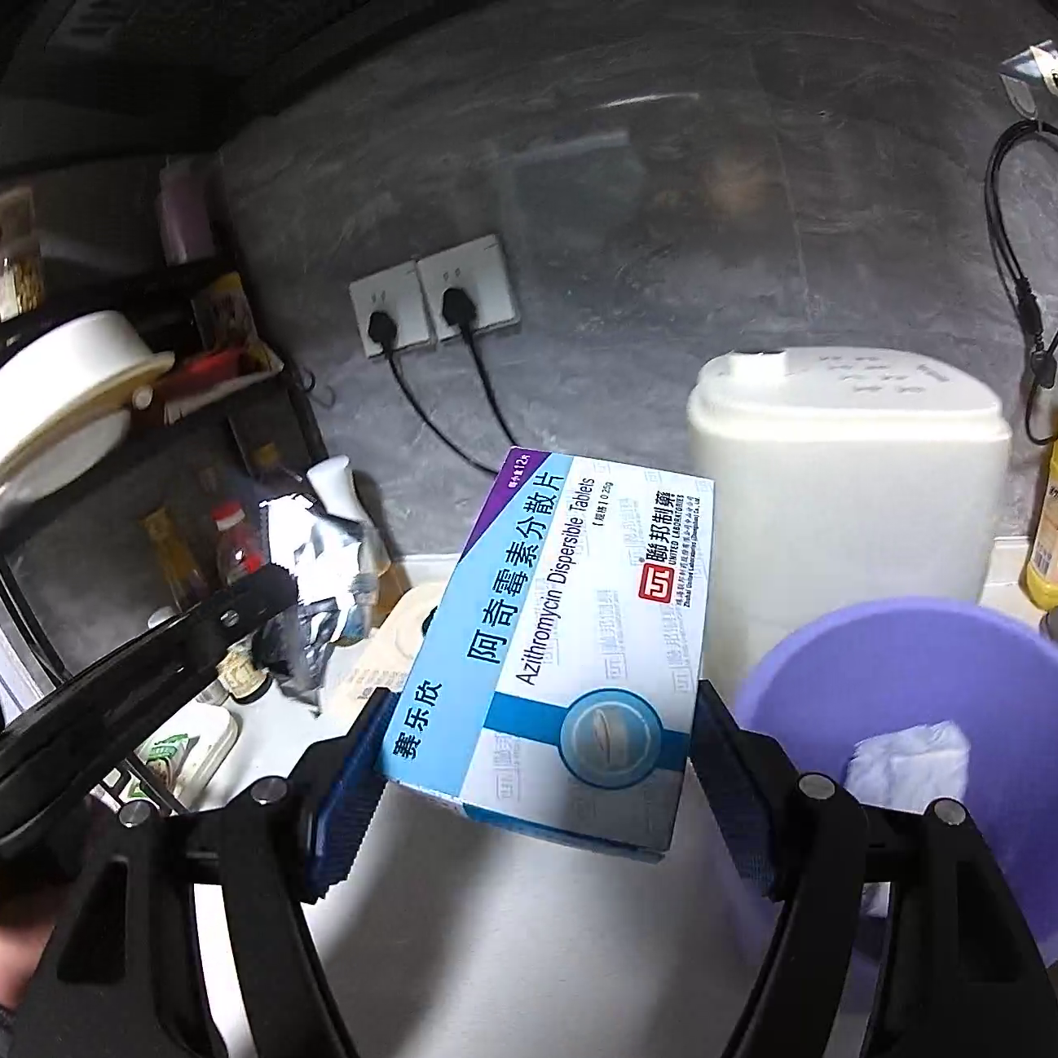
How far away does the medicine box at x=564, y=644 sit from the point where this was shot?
114 millimeters.

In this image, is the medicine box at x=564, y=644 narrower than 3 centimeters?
Nope.

